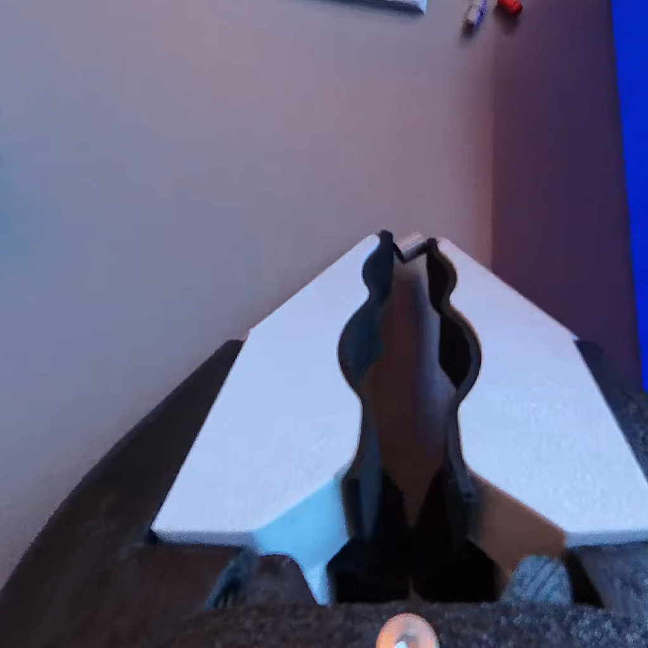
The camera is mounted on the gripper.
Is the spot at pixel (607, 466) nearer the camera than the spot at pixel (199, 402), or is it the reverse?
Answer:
In the depth comparison of the spot at pixel (607, 466) and the spot at pixel (199, 402), the closer one is the spot at pixel (607, 466).
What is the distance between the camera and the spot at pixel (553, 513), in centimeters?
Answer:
From the look of it, the spot at pixel (553, 513) is 6.3 centimeters from the camera.
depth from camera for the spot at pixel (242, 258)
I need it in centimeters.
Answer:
The spot at pixel (242, 258) lies at roughly 16.3 centimeters from the camera.
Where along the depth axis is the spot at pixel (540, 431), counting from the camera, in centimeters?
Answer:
The photo places the spot at pixel (540, 431) at a depth of 7.3 centimeters.
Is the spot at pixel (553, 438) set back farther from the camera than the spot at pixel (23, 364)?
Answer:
No.
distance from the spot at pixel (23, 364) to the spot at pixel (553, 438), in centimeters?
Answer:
The spot at pixel (553, 438) lies at a distance from the spot at pixel (23, 364) of about 14.2 centimeters.
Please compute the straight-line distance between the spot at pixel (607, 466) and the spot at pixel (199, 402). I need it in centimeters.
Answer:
distance from the spot at pixel (607, 466) to the spot at pixel (199, 402) is roughly 6.3 centimeters
